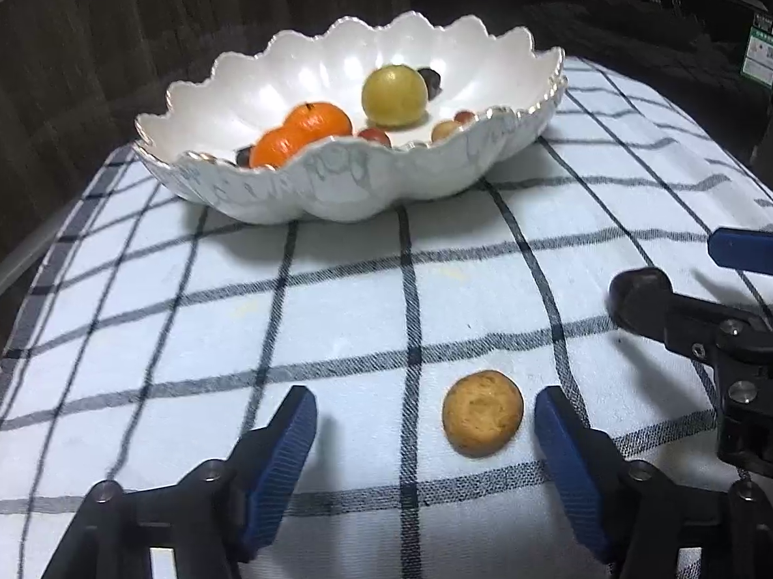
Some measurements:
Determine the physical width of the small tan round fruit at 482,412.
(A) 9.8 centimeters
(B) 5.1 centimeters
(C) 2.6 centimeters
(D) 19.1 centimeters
(C)
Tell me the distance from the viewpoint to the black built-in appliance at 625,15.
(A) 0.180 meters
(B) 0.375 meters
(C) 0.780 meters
(B)
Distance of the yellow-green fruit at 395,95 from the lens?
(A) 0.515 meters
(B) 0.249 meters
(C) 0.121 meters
(B)
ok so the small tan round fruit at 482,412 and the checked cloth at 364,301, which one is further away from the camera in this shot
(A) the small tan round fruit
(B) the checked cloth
(B)
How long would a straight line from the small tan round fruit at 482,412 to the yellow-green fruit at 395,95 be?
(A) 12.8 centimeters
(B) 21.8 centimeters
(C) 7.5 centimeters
(B)
